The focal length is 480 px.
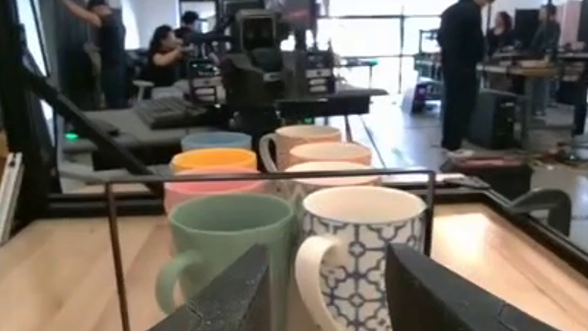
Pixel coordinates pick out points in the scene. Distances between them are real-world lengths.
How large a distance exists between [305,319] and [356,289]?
56 mm

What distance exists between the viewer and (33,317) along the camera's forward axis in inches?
17.67

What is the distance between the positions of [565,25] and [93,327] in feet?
15.310

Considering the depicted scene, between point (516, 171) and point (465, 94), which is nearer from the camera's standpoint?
point (516, 171)

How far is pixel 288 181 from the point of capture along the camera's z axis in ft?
1.274

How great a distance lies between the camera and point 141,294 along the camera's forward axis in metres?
0.487

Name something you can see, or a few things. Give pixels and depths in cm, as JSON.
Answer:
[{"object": "lattice mug", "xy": [362, 265], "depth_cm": 30.5}]

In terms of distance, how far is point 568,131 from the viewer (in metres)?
4.443

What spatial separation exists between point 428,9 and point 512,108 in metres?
1.508

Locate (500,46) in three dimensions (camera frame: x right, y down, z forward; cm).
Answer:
(203.5, -117.0, 473.4)

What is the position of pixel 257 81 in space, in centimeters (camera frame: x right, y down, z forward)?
(-4.3, -9.9, 57.0)

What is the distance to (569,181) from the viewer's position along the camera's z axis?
140.45 inches

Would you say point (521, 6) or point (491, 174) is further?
point (521, 6)

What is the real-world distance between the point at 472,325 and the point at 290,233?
0.879ft

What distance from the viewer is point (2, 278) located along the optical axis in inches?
20.51

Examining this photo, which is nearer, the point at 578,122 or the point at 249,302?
the point at 249,302

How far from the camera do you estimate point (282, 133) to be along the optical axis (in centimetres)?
58.1

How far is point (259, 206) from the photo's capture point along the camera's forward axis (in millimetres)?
374
